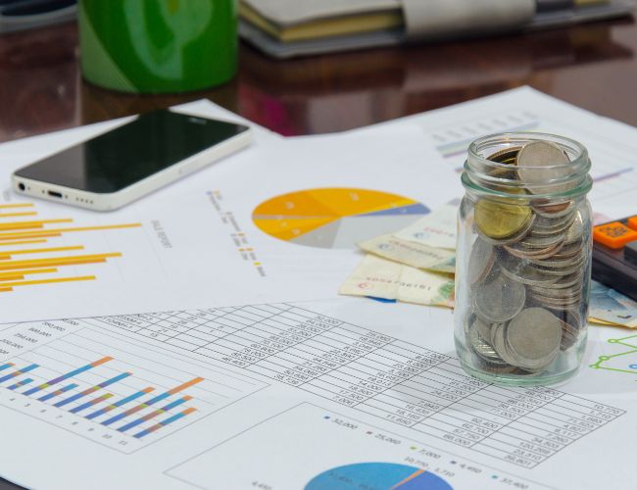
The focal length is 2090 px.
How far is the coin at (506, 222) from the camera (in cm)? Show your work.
Edges: (473, 215), (530, 222)
True size ≈ 2.2 cm
Size in pixels = √((530 − 473)² + (222 − 215)²) = 57 px
Distance = focal length × true size / size in pixels = 2090 × 2.2 / 57 = 80.7 cm
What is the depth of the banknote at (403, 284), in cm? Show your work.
Edges: (342, 284), (453, 298)
True size ≈ 4.7 cm
Size in pixels = √((453 − 342)² + (298 − 284)²) = 112 px
Distance = focal length × true size / size in pixels = 2090 × 4.7 / 112 = 87.7 cm
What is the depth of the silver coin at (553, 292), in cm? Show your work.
Edges: (531, 291), (582, 292)
True size ≈ 1.9 cm
Size in pixels = √((582 − 531)² + (292 − 291)²) = 51 px
Distance = focal length × true size / size in pixels = 2090 × 1.9 / 51 = 77.9 cm
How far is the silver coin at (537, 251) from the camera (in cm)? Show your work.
Edges: (503, 246), (563, 246)
True size ≈ 2.3 cm
Size in pixels = 563 − 503 = 60 px
Distance = focal length × true size / size in pixels = 2090 × 2.3 / 60 = 80.1 cm
